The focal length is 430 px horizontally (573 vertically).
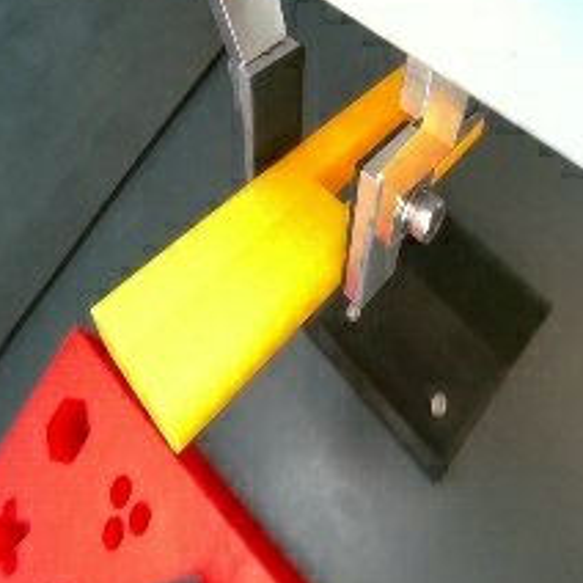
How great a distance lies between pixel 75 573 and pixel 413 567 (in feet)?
0.728

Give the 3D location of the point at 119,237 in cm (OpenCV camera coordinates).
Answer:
(-15.8, -3.7, 39.7)

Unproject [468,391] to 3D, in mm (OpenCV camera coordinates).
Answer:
(118, 50, 284)

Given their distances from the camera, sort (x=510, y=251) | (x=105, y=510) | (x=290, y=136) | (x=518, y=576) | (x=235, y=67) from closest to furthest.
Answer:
1. (x=235, y=67)
2. (x=290, y=136)
3. (x=518, y=576)
4. (x=105, y=510)
5. (x=510, y=251)

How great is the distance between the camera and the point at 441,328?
0.980 feet

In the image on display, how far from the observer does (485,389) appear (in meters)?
0.282

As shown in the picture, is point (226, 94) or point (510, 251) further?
point (226, 94)

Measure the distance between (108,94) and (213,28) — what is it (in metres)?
0.106

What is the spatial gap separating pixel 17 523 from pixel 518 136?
0.432 metres

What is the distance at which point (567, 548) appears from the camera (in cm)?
25.5

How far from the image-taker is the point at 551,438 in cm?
27.2

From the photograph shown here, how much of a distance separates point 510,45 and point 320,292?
8.3cm

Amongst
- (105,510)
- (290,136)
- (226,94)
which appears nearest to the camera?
(290,136)

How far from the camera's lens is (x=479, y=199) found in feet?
1.057

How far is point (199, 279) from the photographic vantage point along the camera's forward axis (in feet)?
0.431

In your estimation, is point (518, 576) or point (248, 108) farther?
point (518, 576)

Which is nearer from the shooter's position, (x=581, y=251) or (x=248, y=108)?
(x=248, y=108)

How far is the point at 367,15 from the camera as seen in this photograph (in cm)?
8.2

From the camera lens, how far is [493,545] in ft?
0.869

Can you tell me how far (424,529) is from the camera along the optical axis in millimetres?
277

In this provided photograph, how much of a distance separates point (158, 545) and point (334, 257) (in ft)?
0.671

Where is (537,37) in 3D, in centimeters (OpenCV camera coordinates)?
(3.6, -2.8, 6.3)

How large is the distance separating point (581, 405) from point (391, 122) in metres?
0.201
